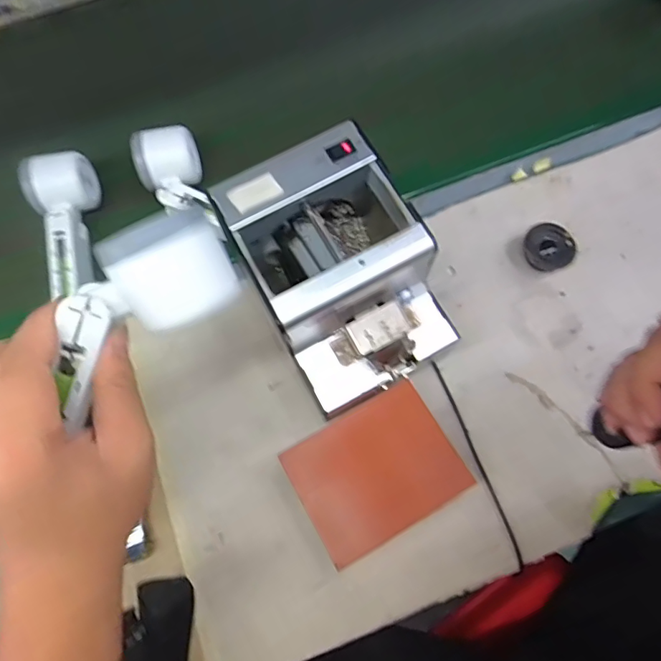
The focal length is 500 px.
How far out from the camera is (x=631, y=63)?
690mm

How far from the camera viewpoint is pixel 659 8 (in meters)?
0.634

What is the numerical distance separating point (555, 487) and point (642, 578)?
0.431 feet

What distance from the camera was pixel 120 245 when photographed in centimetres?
24.3

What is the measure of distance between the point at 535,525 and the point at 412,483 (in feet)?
0.371

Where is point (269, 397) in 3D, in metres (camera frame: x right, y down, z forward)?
(-0.058, 0.063, 0.466)

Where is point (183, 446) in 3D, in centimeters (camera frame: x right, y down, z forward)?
(-13.3, 10.5, 44.9)

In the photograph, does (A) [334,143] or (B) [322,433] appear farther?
(B) [322,433]

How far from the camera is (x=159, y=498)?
443 millimetres

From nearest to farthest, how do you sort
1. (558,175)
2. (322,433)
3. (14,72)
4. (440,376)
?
1. (322,433)
2. (440,376)
3. (558,175)
4. (14,72)

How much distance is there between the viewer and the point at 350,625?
1.335 ft

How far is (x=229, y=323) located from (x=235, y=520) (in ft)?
0.580

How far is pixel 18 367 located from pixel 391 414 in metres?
0.280

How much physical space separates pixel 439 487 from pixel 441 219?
262mm

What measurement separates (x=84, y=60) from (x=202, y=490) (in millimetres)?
597

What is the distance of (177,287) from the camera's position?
0.249m

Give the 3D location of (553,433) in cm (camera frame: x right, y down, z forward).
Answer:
(20.1, 9.3, 44.7)

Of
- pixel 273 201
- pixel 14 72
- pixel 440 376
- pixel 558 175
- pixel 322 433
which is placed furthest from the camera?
pixel 14 72

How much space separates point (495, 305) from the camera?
0.486m

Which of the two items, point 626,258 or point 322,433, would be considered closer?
point 322,433

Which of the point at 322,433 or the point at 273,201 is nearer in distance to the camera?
the point at 273,201

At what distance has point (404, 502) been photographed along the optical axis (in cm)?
40.5

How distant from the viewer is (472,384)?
1.517ft
